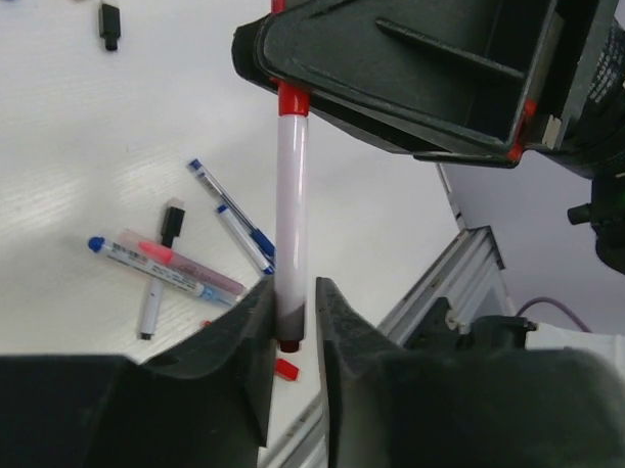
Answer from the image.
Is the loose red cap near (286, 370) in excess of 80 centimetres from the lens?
No.
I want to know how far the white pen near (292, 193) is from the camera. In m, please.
Roughly 0.128 metres.
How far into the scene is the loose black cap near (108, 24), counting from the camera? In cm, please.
Roughly 30.3 centimetres.
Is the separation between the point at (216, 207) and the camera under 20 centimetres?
No.
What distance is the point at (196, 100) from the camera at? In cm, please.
Roughly 35.9 centimetres.
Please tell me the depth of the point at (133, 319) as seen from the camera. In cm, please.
Roughly 29.4 centimetres.
